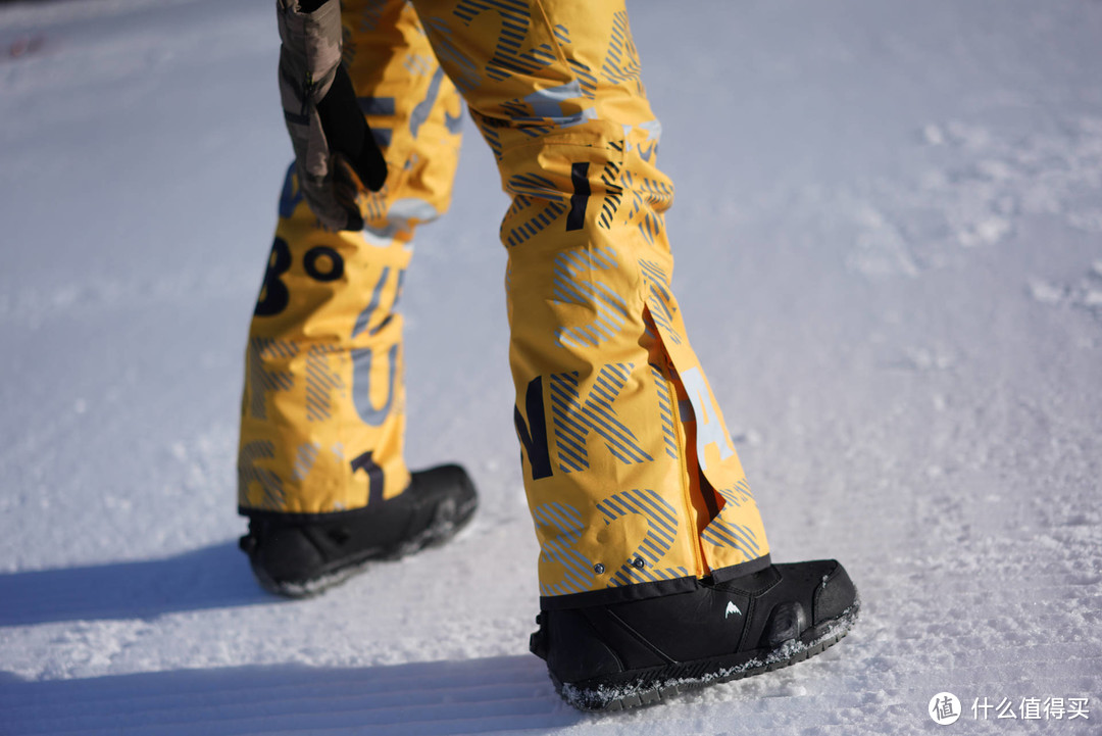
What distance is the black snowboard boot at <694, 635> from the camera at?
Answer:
46.2 inches
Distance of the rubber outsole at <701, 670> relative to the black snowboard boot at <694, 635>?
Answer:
1.5 inches
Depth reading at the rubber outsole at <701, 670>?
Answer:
46.7 inches
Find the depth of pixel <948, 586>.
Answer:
53.1 inches
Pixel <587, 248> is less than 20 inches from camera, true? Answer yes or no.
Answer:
No
